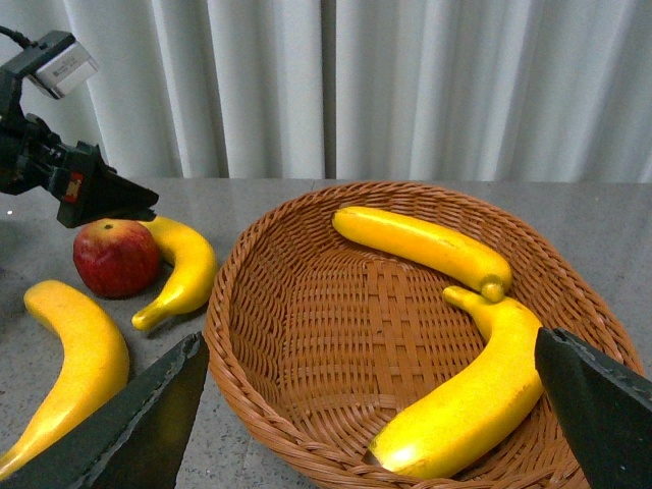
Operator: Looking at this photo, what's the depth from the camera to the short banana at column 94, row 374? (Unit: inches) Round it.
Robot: 10
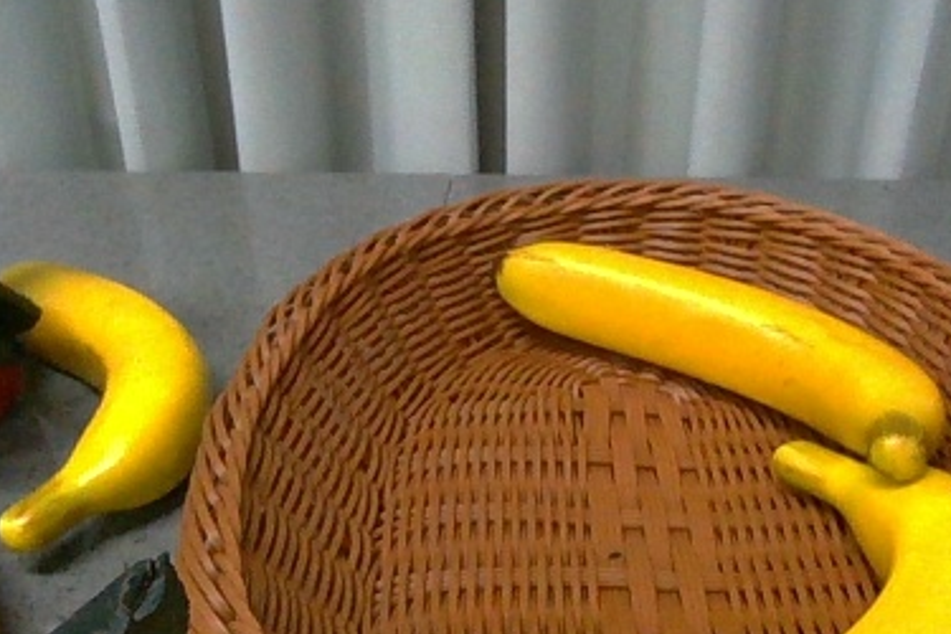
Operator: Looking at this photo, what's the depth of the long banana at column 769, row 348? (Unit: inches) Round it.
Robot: 14
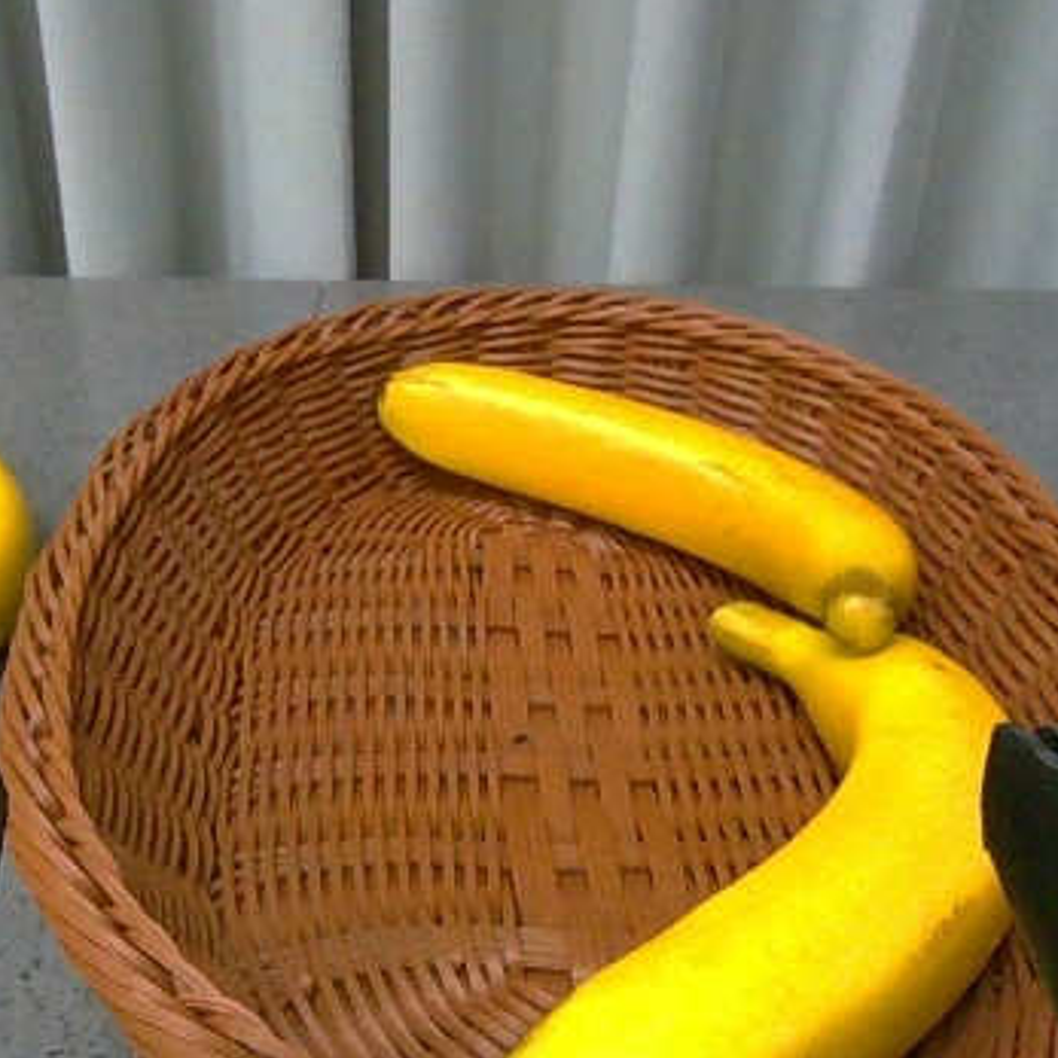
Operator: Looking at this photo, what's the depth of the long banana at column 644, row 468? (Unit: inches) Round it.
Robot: 15
